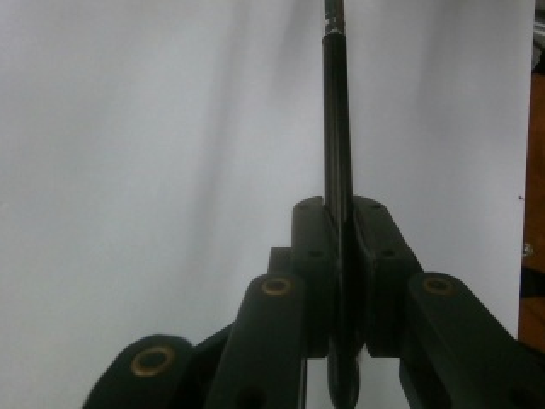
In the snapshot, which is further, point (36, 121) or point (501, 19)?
point (501, 19)

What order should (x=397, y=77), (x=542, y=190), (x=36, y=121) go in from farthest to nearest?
(x=542, y=190) > (x=397, y=77) > (x=36, y=121)

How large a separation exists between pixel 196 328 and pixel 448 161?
0.138 m

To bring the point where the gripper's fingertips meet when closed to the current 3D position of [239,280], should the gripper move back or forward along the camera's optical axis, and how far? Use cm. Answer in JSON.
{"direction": "forward", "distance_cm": 3.9}

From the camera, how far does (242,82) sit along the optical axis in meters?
0.182

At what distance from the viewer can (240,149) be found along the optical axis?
6.71 inches

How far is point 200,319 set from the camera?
0.146m

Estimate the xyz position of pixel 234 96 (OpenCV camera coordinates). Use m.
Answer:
(-0.018, -0.052, 0.179)

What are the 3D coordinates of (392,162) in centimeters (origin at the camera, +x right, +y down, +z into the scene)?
(5.8, -2.0, 17.2)

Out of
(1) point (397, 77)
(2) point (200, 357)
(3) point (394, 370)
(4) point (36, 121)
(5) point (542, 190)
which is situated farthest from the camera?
(5) point (542, 190)

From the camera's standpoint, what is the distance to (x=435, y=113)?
183mm

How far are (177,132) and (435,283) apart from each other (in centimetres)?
13.5

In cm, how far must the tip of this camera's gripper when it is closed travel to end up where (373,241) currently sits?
3.1

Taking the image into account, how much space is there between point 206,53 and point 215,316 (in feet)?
0.410

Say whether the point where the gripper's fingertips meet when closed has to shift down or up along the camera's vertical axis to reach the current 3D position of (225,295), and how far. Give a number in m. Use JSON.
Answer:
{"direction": "down", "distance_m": 0.029}

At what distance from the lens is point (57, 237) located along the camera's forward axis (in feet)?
0.501

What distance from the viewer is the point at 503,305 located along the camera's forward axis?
15.3cm

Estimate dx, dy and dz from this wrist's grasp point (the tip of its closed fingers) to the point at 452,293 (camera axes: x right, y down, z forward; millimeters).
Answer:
(14, 9, -48)

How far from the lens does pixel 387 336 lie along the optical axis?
76 mm

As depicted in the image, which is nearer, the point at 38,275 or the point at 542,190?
the point at 38,275

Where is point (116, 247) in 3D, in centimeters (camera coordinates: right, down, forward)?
(-6.2, 1.7, 15.3)

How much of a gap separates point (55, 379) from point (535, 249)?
264 mm

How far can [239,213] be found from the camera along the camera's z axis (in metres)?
0.161

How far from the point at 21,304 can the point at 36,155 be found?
0.061m

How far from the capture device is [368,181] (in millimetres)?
169
